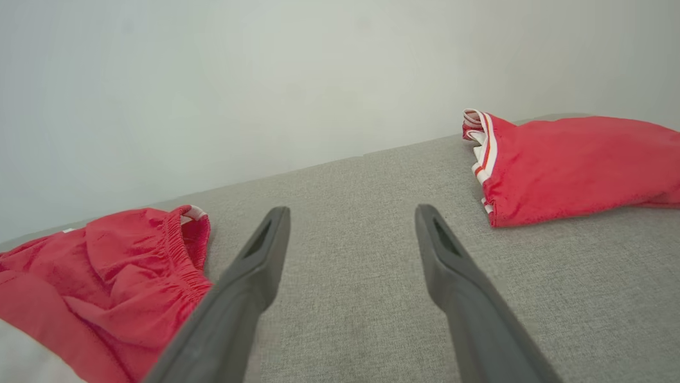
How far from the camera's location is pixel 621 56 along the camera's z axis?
20.04 inches

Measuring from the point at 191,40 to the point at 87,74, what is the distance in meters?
0.204

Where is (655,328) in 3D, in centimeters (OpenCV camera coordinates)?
(17.3, 7.5, 14.9)

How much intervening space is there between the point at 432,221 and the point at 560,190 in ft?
0.643

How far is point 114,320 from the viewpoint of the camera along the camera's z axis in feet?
0.622

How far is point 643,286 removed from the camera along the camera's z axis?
0.556 feet

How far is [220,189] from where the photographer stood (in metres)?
0.461

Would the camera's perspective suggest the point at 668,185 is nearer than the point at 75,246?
Yes

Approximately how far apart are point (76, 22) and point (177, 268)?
21.13 inches

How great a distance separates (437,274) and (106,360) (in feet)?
0.694

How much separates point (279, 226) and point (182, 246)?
0.667 feet

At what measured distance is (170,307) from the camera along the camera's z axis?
192 mm

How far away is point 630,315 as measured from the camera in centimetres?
15.8

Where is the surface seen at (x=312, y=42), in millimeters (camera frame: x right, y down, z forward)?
(-44, -247, 532)

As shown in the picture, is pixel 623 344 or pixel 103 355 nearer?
pixel 623 344

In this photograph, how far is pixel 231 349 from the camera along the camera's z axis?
0.065 metres

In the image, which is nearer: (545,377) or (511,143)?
(545,377)

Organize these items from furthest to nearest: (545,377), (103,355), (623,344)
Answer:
(103,355) > (623,344) > (545,377)

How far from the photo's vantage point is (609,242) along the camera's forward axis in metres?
0.201

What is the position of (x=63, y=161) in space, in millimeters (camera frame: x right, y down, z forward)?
(-549, -59, 647)

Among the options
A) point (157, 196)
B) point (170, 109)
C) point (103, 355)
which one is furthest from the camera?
point (157, 196)

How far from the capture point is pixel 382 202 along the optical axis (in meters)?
0.309

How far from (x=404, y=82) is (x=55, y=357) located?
55.1cm
